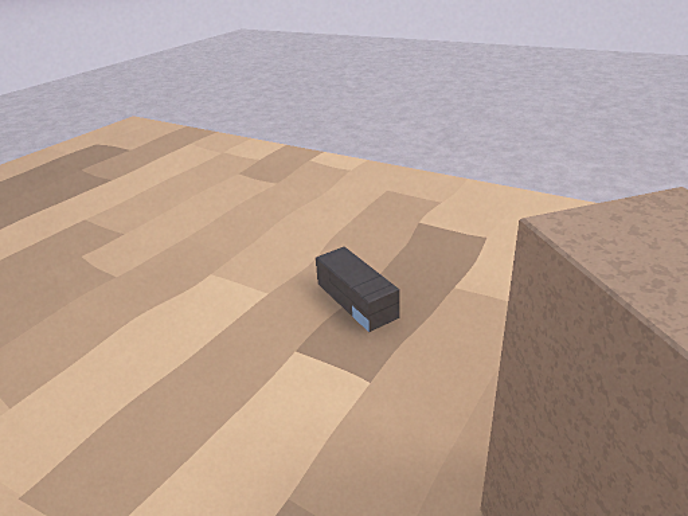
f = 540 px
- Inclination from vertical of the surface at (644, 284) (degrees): 90
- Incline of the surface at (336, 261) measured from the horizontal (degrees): 0
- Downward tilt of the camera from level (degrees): 33
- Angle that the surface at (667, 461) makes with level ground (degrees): 90
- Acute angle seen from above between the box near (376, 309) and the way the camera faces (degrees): 30
